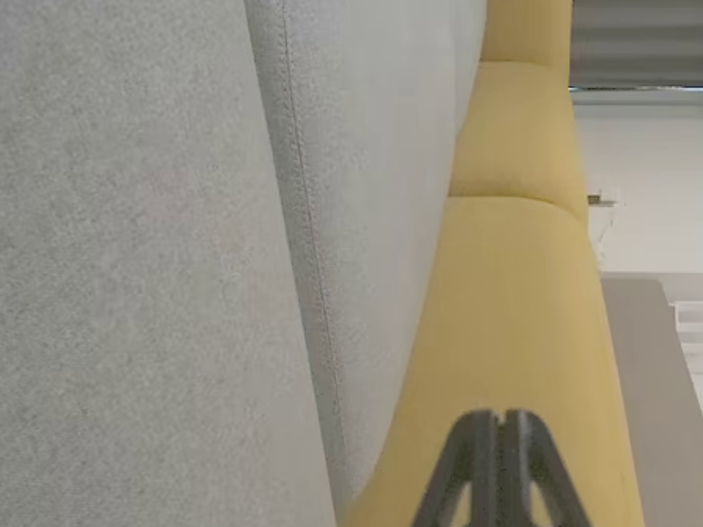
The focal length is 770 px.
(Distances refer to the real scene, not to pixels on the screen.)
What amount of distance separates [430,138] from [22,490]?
982 millimetres

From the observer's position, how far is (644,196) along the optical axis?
2.485m

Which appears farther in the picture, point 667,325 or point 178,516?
point 667,325

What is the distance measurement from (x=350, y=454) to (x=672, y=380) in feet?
3.461

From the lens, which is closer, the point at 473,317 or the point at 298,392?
the point at 298,392

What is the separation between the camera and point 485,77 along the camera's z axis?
263.4 cm

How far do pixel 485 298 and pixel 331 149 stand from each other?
0.714 metres

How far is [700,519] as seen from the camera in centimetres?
118.3

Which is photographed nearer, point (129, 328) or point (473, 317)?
point (129, 328)

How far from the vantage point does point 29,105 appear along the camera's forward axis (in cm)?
22.0

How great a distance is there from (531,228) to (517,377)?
1.805ft

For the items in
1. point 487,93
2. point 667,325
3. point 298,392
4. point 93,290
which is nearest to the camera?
point 93,290

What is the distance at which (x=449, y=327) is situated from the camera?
123.4 centimetres

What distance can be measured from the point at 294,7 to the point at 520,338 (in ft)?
2.374

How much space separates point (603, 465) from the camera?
3.097ft

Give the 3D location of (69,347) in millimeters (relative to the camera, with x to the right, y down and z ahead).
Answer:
(-77, 24, 229)

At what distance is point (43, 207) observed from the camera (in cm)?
22.2

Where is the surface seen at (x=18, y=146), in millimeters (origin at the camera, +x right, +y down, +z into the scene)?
(-82, -28, 215)

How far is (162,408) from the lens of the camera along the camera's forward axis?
0.277 meters

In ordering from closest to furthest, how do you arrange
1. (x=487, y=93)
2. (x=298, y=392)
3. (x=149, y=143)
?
1. (x=149, y=143)
2. (x=298, y=392)
3. (x=487, y=93)

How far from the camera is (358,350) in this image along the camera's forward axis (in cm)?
75.2

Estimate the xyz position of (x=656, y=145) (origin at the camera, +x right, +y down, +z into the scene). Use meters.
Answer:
(1.192, -0.475, 2.942)

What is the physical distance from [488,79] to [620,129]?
33.68 inches
